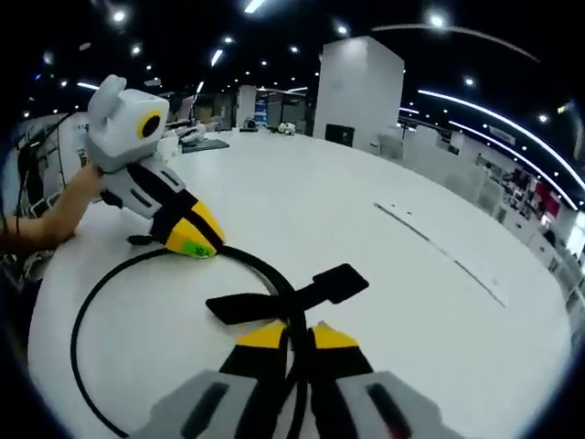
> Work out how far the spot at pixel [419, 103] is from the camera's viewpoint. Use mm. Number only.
3807
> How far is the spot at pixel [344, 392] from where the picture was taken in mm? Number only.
44
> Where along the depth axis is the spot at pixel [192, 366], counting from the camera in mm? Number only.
86
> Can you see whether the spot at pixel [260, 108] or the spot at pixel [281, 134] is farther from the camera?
spot at pixel [260, 108]
